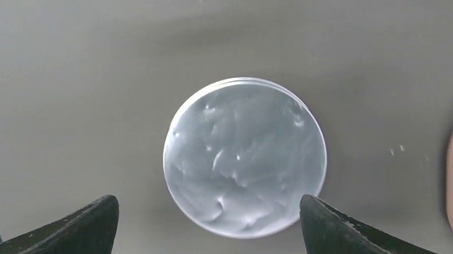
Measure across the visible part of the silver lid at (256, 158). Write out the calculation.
Actual size ~ 8.5 cm
Opposite edges: (163, 158), (326, 158)
Apparent size = 326 - 163 = 163 px
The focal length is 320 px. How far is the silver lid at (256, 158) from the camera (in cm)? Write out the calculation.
Depth = focal length * actual size / apparent size = 320 * 8.5 / 163 = 16.7 cm
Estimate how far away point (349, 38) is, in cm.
15.3
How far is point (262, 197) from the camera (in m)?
0.17
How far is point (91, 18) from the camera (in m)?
0.16
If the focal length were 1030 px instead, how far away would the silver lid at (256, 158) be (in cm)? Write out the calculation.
Depth = focal length * actual size / apparent size = 1030 * 8.5 / 163 = 53.7 cm
